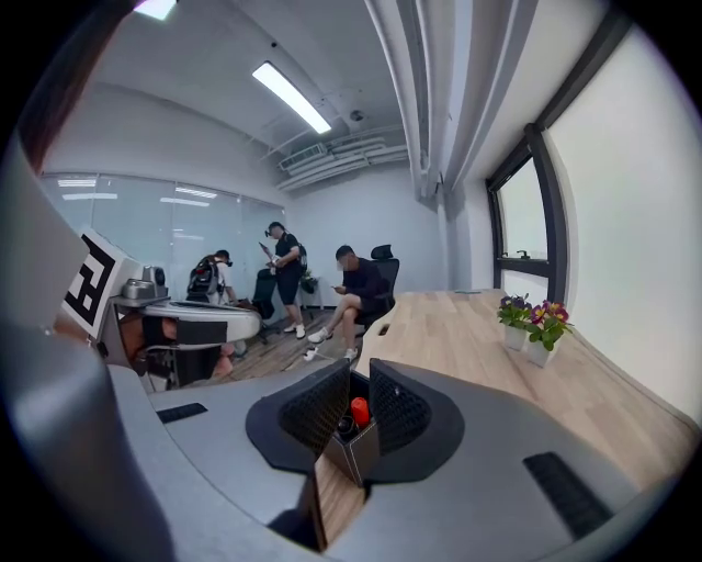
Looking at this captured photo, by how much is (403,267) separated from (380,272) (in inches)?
39.53

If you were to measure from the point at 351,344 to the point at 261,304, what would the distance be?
4.773ft

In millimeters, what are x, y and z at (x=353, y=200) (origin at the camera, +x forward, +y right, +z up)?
(2945, -94, 1491)

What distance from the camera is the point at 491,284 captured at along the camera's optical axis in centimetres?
146.4

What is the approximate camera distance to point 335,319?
5.304 feet

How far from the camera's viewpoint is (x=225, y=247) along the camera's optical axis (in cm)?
215.0

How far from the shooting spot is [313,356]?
176.2 centimetres

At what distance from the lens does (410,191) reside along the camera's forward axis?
8.427ft

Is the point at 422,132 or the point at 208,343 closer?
the point at 208,343

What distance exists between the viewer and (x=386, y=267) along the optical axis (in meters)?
1.922

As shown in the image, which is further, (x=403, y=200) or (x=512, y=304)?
(x=403, y=200)

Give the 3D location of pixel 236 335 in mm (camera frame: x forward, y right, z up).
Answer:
(124, -109, -50)

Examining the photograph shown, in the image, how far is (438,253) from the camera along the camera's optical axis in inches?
101.31

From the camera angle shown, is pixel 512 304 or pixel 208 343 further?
pixel 512 304

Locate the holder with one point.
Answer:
(358,448)

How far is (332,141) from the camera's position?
7.582 feet

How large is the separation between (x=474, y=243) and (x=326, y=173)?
104.32 inches

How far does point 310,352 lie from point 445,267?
2075 millimetres
